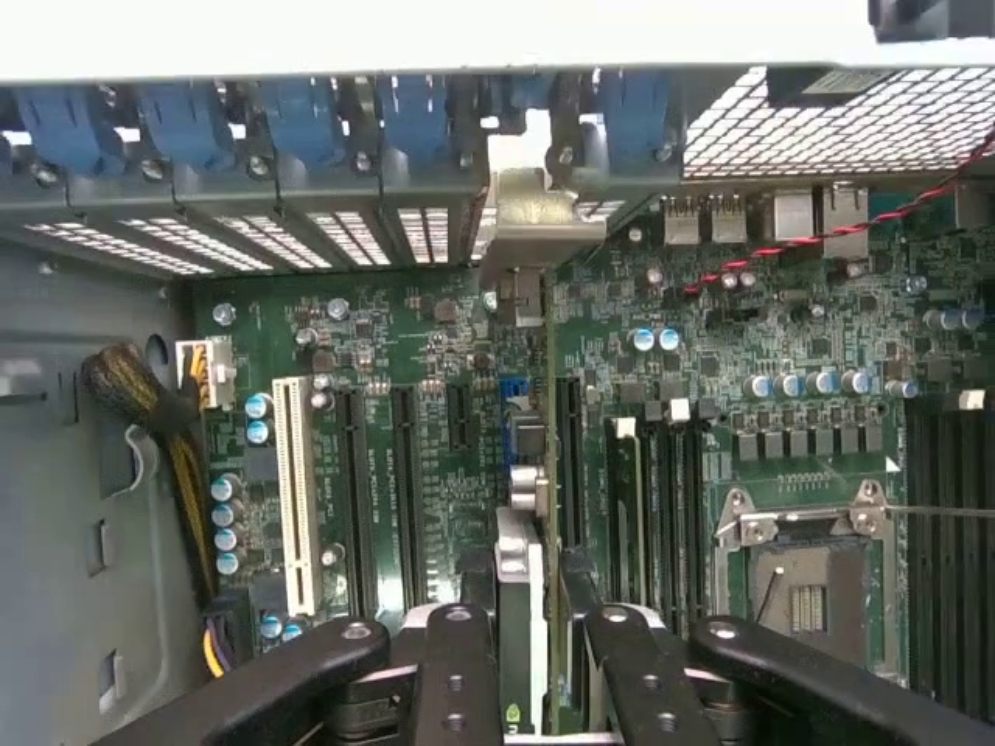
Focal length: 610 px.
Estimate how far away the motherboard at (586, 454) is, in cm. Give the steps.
Actual span ~ 27.8 cm
Endpoints: (211, 467), (908, 444)
Span in pixels = sqrt((908 - 211)**2 + (467 - 444)**2) = 697 px
Depth = focal length * actual span / span in pixels = 610 * 27.8 / 697 = 24.3 cm
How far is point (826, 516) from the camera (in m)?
0.239
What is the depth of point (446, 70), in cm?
8.4
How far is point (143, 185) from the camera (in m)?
0.119
